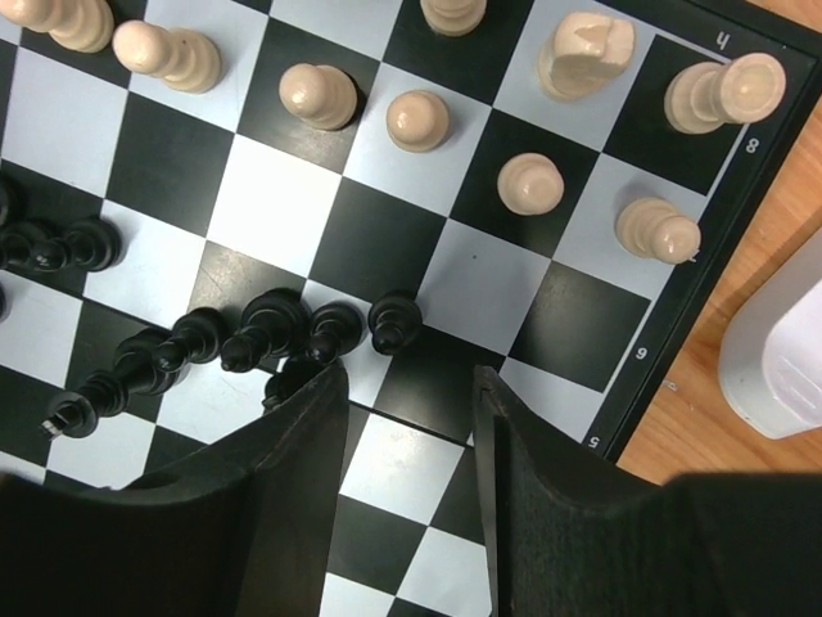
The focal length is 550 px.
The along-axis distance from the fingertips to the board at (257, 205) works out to 4.1 centimetres.
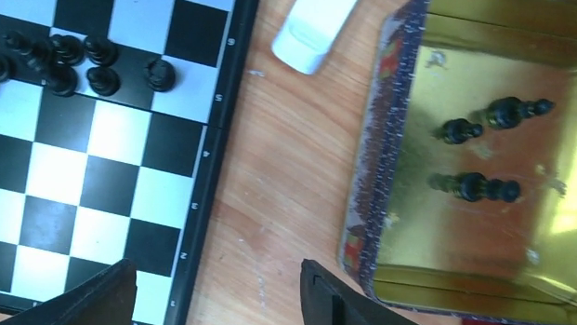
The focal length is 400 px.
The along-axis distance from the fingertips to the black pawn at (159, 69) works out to 12.4 centimetres.
